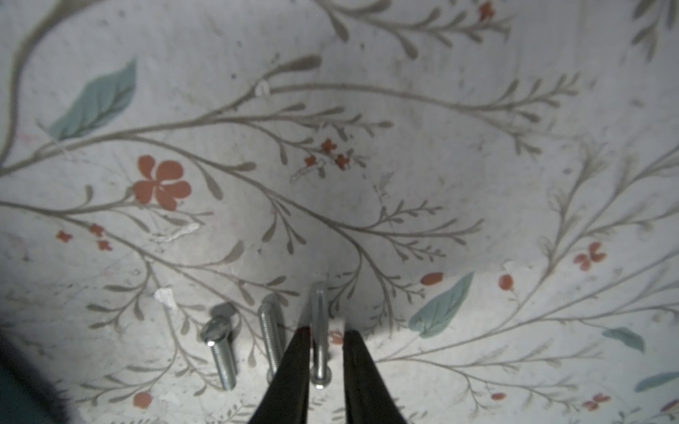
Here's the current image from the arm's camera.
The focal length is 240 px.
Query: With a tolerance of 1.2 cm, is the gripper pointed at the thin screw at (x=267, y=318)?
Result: no
